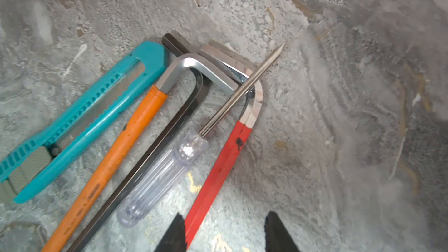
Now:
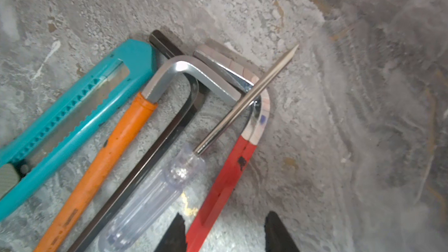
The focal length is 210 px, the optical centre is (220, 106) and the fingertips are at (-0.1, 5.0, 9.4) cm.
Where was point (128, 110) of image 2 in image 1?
[144, 100]
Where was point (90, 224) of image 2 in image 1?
[108, 200]
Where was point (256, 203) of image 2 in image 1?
[252, 181]
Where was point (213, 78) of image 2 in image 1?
[215, 72]
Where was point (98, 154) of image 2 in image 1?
[117, 138]
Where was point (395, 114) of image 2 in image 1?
[371, 102]
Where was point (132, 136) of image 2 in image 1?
[147, 121]
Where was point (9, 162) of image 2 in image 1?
[43, 144]
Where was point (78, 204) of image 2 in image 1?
[100, 179]
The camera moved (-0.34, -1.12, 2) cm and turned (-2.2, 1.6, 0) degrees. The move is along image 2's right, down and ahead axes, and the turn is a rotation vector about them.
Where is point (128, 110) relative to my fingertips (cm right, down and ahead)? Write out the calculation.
Same point in image 1: (144, 100)
Lens distortion: small
Without the rotation = (144, 100) rotated by (2.2, -1.6, 0) degrees = (137, 92)
Disparity in y = 92 - 110 = -18 px
Pixels from centre = 92 - 106 = -14 px
Depth = (focal length * move down - pixels from centre * move ahead) / disparity = (210 * (-1.12) - (-14) * 2) / (-18) = (-235.2 - (-28)) / (-18) = -207.2 / (-18) = 11.5 cm
Right of the camera = (x - centre x) * depth / focal length = (128 - 220) * 11.5 / 210 = -5.0 cm
Down from the camera = (y - centre y) * depth / focal length = (110 - 106) * 11.5 / 210 = 0.2 cm
Offset = (right, down, depth) - fingertips = (-5.0, 0.2, 11.5) - (-0.1, 5.0, 9.4) = (-4.9, -4.8, 2.1) cm
Would closing now pinch that exact spot? no
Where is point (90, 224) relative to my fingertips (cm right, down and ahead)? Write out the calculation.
Same point in image 1: (108, 200)
Lens distortion: small
Without the rotation = (108, 200) rotated by (2.2, -1.6, 0) degrees = (102, 192)
Disparity in y = 192 - 224 = -32 px
Pixels from centre = 192 - 106 = 86 px
Depth = (focal length * move down - pixels from centre * move ahead) / disparity = (210 * (-1.12) - 86 * 2) / (-32) = (-235.2 - 172) / (-32) = -407.2 / (-32) = 12.7 cm
Right of the camera ≈ -7.9 cm
Down from the camera ≈ 6.7 cm
Offset = (right, down, depth) - fingertips = (-7.9, 6.7, 12.7) - (-0.1, 5.0, 9.4) = (-7.8, 1.7, 3.3) cm
Would closing now pinch that exact spot? no
